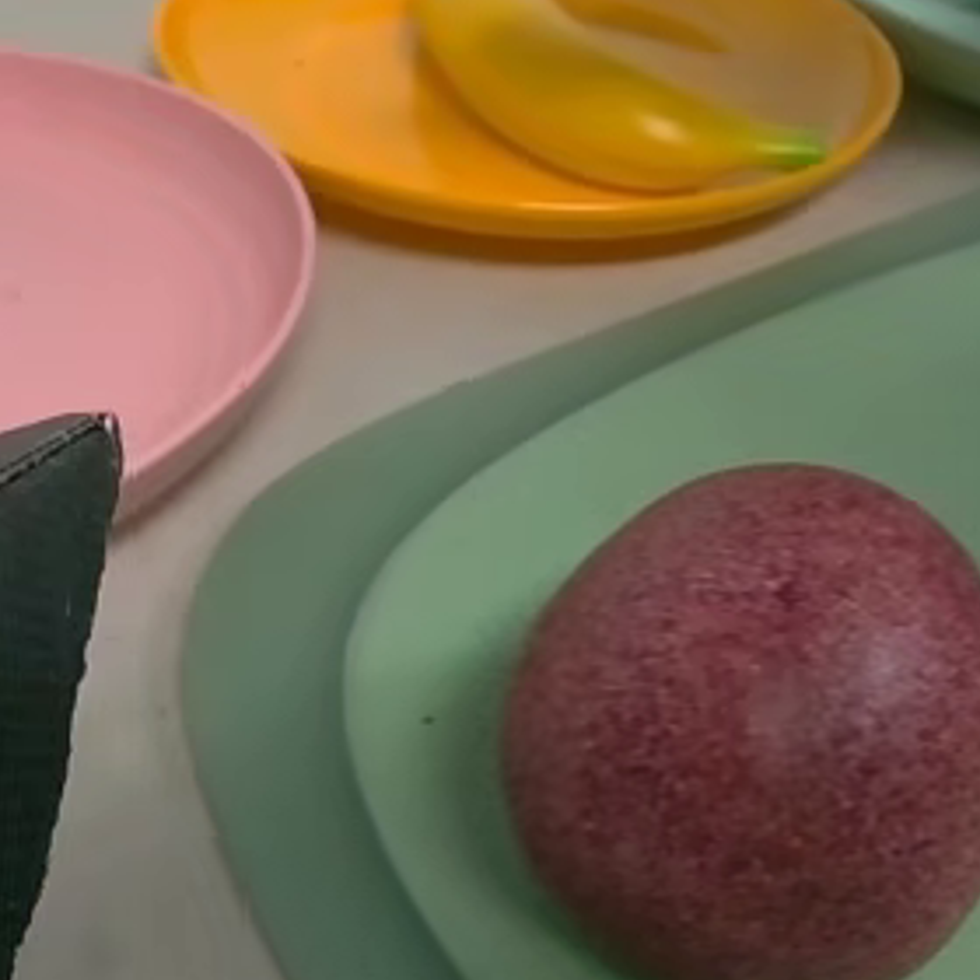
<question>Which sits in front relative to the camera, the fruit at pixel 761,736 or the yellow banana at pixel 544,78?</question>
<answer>the fruit</answer>
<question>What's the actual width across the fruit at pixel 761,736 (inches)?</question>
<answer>2.4 in</answer>
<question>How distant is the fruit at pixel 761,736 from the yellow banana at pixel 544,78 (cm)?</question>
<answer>21.7 cm</answer>
